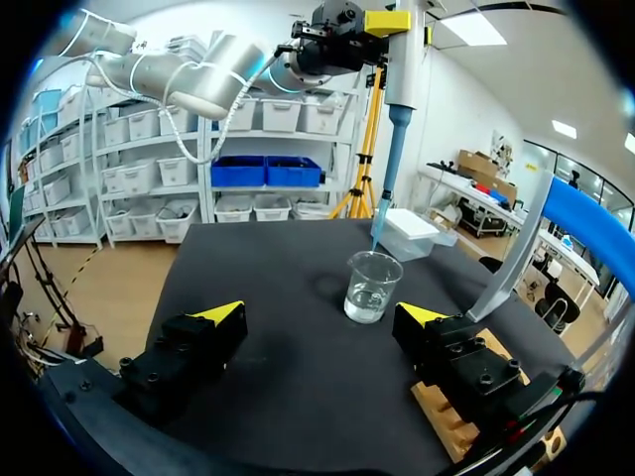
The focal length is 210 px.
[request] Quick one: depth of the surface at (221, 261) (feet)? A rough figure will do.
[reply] 1 ft
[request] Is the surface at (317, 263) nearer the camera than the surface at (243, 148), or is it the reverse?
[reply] the surface at (317, 263)
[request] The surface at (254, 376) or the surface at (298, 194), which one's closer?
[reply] the surface at (254, 376)
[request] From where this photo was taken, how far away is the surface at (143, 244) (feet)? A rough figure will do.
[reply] 5 ft
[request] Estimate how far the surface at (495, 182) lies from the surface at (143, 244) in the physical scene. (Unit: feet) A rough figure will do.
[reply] 14 ft
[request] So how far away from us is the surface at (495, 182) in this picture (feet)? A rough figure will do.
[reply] 7 ft
